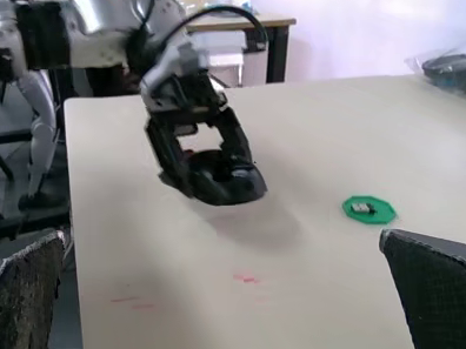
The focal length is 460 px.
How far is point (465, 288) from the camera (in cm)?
7.4
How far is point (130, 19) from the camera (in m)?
0.415
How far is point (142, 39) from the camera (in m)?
0.415
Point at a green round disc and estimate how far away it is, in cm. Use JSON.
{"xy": [363, 208], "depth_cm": 44.0}
